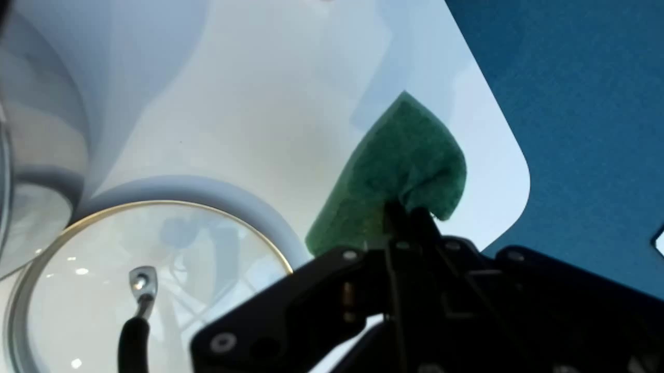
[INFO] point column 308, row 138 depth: 23.8 centimeters
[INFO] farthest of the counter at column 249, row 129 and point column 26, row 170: The counter at column 249, row 129
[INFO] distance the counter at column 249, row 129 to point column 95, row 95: 8.5 centimeters
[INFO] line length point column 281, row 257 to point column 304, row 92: 10.6 centimeters
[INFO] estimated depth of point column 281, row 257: 24.7 centimeters
